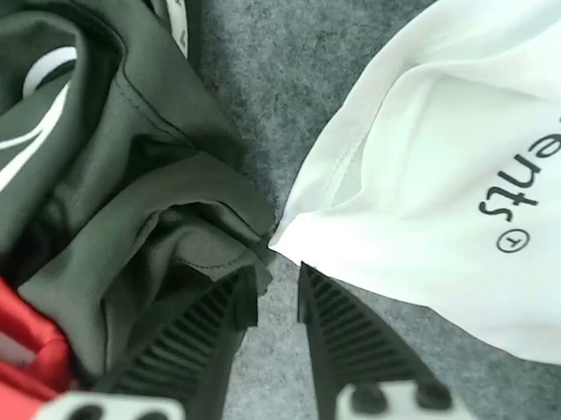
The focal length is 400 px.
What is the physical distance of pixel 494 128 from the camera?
13.7cm

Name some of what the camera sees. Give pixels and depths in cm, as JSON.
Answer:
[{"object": "black shirt", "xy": [132, 175], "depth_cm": 12.4}]

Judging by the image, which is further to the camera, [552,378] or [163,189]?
[552,378]

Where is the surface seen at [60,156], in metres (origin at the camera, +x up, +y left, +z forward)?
(0.014, 0.059, 0.112)

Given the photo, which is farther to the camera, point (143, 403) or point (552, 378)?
point (552, 378)

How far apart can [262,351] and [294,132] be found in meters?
0.099

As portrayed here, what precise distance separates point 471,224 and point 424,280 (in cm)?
2.8

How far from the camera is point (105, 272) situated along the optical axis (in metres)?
0.112

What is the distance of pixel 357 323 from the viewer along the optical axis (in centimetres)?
10.2

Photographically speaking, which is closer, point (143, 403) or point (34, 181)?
point (143, 403)

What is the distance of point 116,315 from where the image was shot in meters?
0.117

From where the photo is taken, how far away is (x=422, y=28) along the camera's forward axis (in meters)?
0.124

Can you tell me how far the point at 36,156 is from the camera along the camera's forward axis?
0.109 m

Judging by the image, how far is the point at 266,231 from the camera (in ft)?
0.488

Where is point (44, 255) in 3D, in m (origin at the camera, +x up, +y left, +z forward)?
(-0.014, 0.068, 0.121)

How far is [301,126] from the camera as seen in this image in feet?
0.473

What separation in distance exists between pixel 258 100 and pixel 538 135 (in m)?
0.098

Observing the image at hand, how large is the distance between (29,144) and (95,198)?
0.022 meters
